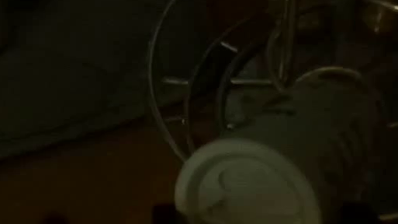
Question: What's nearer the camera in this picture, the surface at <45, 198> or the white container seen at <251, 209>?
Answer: white container seen at <251, 209>

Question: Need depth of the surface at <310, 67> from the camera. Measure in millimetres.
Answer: 282

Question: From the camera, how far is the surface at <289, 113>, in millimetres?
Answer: 168

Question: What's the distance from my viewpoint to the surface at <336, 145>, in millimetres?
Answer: 164

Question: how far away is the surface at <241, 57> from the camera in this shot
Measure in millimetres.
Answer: 283

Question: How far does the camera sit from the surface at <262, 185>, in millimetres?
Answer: 148

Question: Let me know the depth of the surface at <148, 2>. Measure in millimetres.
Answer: 328

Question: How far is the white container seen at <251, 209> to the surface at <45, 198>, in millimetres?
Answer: 136

